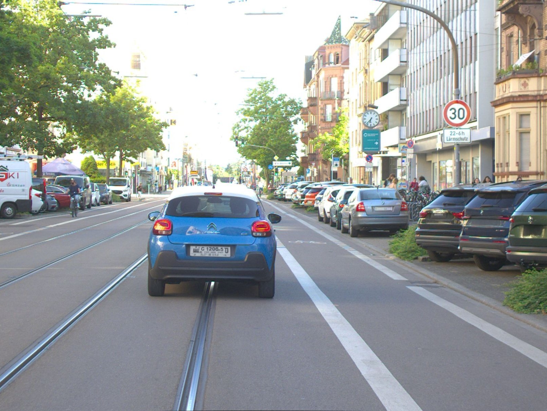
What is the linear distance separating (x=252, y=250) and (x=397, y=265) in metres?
9.38

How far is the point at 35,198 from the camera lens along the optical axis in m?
48.9

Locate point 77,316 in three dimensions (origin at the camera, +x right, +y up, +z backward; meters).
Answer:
(-2.24, -1.26, -13.37)

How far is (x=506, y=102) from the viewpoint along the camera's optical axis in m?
49.0

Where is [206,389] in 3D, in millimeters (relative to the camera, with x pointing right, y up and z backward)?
(-499, -1356, -8686)

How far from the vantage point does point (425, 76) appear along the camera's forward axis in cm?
7917

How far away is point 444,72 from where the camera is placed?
72817mm

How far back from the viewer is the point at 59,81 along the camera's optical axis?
171ft

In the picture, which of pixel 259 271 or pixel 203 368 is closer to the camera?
pixel 203 368

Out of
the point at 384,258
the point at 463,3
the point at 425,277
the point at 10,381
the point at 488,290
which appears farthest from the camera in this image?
the point at 463,3

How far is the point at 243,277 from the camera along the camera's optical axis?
14.8m

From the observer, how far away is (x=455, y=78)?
226 feet

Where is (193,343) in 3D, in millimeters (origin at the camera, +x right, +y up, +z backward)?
(-762, -1307, -11188)

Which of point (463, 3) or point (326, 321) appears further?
point (463, 3)

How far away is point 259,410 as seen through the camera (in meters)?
8.02

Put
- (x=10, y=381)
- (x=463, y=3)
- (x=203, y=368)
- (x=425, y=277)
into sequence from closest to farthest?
(x=10, y=381) → (x=203, y=368) → (x=425, y=277) → (x=463, y=3)

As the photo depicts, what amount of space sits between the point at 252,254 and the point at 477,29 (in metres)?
50.0

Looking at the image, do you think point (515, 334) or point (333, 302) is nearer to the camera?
point (515, 334)

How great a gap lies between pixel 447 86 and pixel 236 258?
2299 inches

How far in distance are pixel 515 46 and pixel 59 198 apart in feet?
77.9

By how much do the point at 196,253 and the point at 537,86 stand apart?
113 feet

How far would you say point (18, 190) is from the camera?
48.5 metres

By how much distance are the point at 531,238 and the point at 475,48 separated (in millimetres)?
46101
